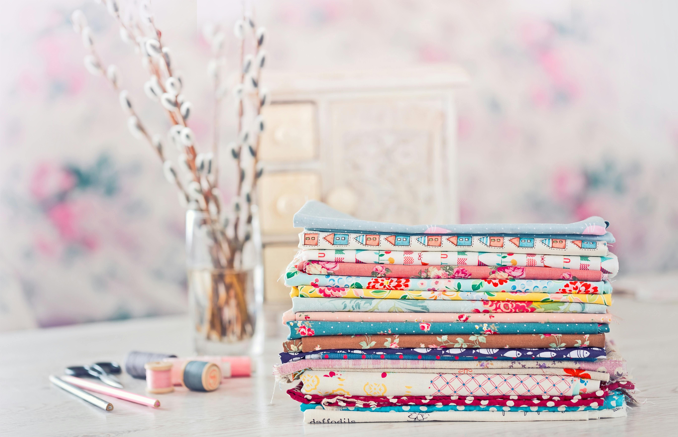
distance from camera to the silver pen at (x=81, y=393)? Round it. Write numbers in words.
seventy centimetres
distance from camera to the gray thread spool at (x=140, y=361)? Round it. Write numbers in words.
seventy-four centimetres
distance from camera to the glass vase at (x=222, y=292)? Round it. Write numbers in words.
eighty-one centimetres
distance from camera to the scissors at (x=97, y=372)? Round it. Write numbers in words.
seventy-five centimetres
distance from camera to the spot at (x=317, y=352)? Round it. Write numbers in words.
sixty-three centimetres
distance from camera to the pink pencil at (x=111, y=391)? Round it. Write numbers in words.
sixty-nine centimetres
